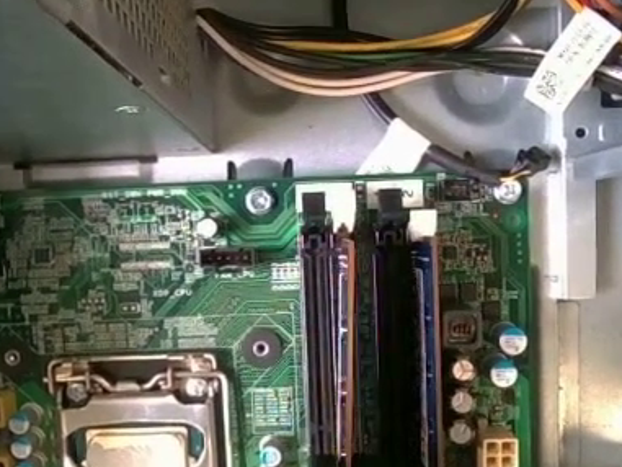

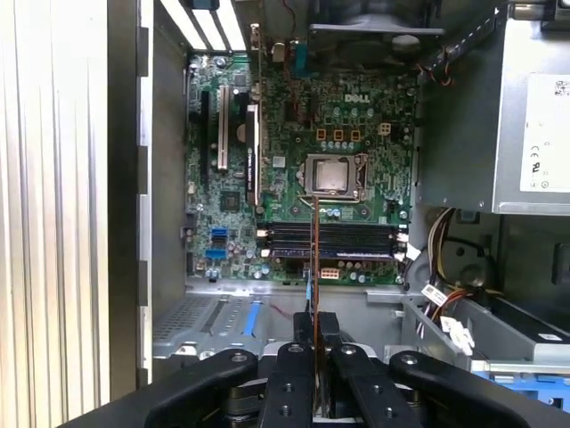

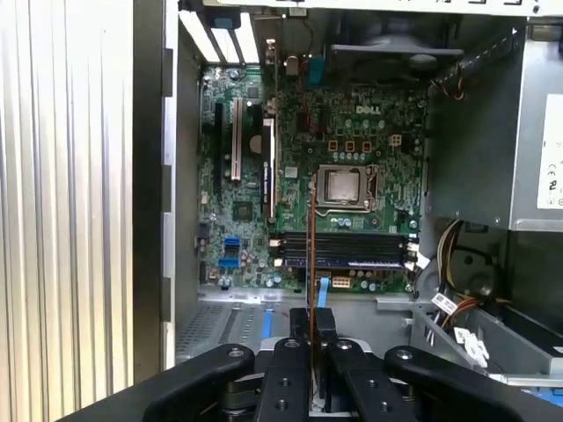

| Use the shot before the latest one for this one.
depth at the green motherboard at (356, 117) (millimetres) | 377 |
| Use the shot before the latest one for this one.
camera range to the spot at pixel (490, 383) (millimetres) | 92 |
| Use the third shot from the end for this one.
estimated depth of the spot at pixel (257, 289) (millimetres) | 189 |
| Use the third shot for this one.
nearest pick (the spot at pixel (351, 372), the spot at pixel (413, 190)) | spot at pixel (351, 372) |
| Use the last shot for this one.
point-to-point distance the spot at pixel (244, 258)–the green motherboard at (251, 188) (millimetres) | 77 |
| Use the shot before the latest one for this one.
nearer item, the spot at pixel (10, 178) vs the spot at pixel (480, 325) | spot at pixel (480, 325) |
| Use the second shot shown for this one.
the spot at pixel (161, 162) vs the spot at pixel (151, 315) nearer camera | spot at pixel (151, 315) |
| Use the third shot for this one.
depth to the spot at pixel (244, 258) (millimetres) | 385 |
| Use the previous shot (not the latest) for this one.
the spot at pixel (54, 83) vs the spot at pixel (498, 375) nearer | spot at pixel (498, 375) |
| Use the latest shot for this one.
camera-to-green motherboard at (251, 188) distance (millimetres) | 385 |
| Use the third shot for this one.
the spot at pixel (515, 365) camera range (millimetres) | 285 |
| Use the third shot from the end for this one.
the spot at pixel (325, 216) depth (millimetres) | 174 |
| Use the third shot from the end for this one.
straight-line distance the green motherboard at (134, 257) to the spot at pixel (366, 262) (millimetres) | 68 |
